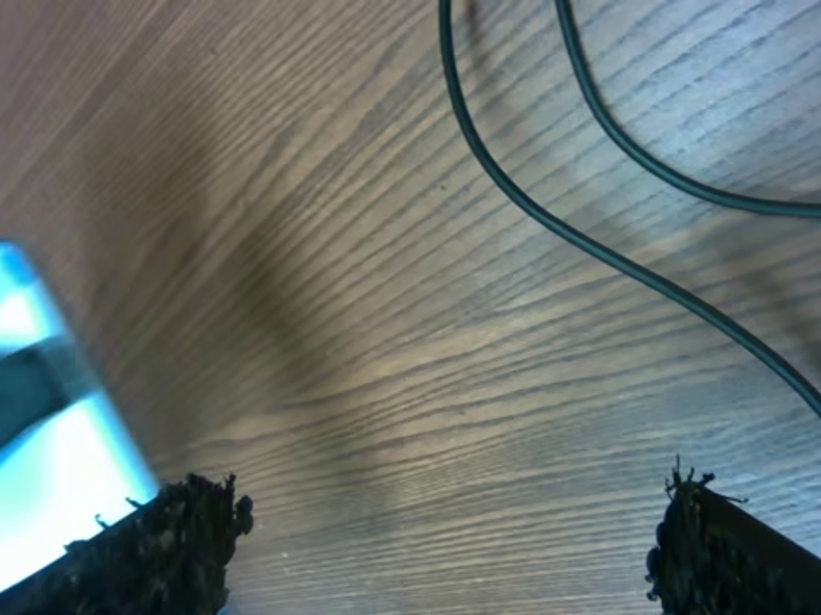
Q1. Still short of the phone after the jaws advance 0.03 metres straight ahead? Reply YES or NO.
A1. YES

Q2. how much left or right till im lined up with the phone
A2. left: 0.132 metres

